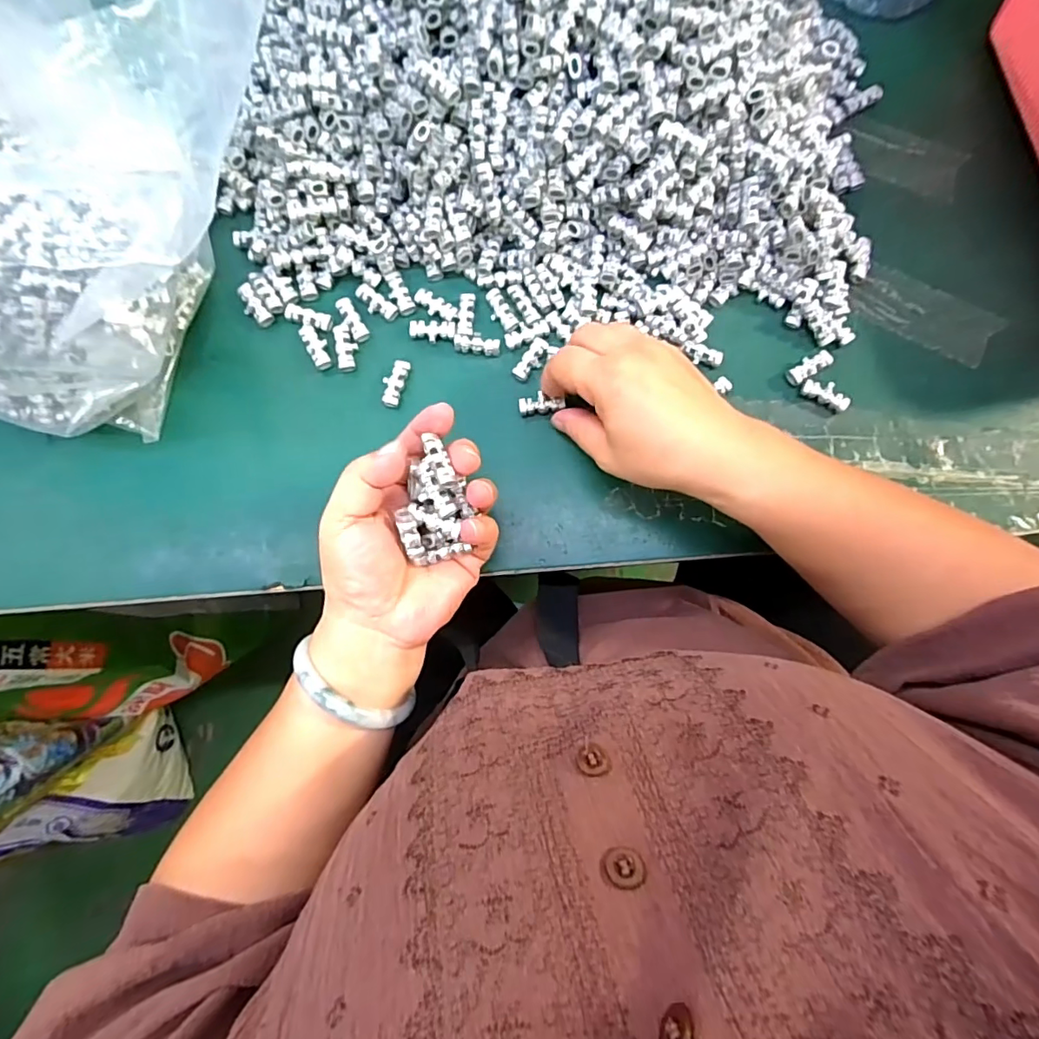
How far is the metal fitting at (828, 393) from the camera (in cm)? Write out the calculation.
Endpoints: (804, 382), (849, 405)
Real size ~ 3.3 cm
Size in the image = sqrt((849 - 804)**2 + (405 - 382)**2) = 51 px
Focal length ~ 530 px
Depth = focal length * real size / size in the image = 530 * 3.3 / 51 = 34.3 cm
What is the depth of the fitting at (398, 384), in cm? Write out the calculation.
Endpoints: (402, 360), (386, 407)
Real size ~ 3.2 cm
Size in the image = sqrt((402 - 386)**2 + (407 - 360)**2) = 50 px
Depth = focal length * real size / size in the image = 530 * 3.2 / 50 = 33.9 cm
